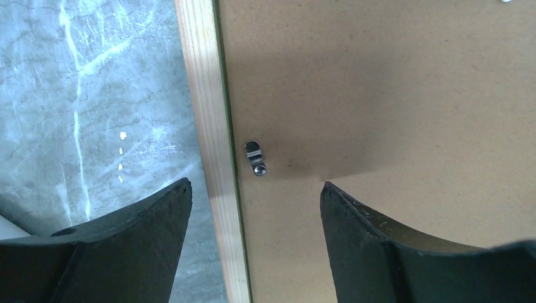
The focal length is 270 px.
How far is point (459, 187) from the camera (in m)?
0.171
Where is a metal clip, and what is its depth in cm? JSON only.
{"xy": [253, 154], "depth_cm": 14.7}
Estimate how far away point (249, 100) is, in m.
0.139
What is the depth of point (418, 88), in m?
0.139
